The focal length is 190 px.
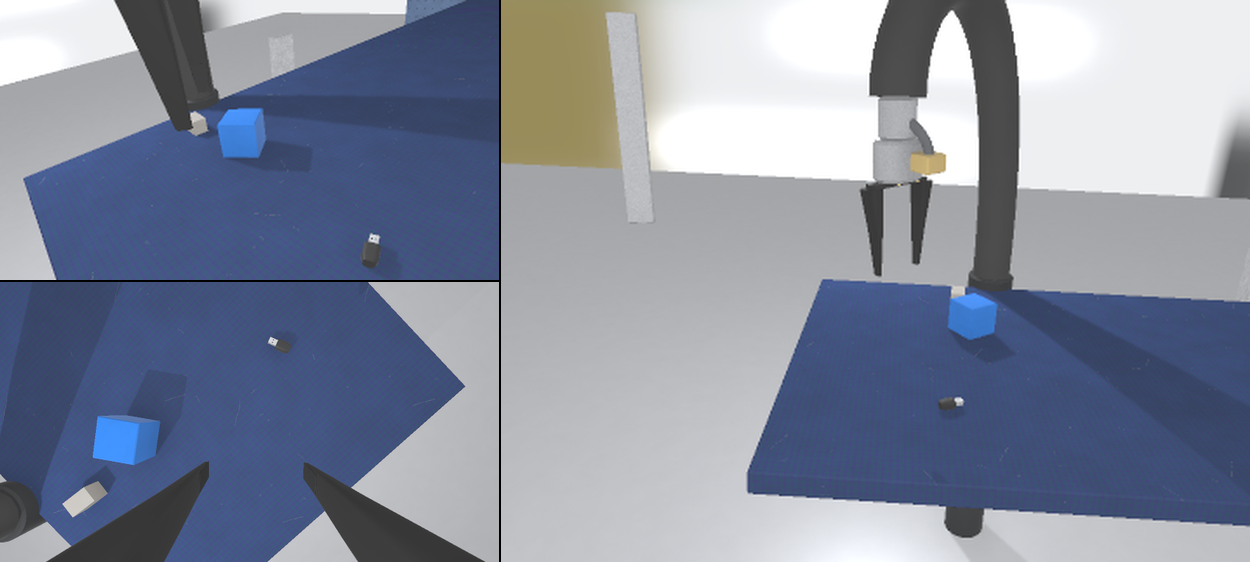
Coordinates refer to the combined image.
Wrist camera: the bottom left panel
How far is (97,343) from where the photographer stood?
288 millimetres

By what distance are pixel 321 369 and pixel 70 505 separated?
0.417m

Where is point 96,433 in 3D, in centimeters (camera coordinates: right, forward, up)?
(-19.1, 23.9, -1.4)

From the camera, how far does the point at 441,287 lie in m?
0.844

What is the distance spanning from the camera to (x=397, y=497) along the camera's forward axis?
2.945 ft

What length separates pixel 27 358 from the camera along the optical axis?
293 millimetres

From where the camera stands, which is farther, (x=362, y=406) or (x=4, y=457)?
(x=4, y=457)

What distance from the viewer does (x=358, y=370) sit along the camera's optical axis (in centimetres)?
27.7

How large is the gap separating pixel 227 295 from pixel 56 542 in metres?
1.419

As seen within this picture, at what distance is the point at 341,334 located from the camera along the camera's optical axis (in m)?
0.275

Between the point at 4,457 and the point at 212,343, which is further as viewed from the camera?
the point at 4,457

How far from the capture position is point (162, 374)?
0.287 meters

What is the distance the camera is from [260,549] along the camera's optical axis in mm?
296

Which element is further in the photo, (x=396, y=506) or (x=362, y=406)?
(x=396, y=506)

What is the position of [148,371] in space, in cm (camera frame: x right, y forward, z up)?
(-15.2, 28.8, 7.7)

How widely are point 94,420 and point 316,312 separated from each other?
0.372 meters

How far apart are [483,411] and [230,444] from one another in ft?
4.052
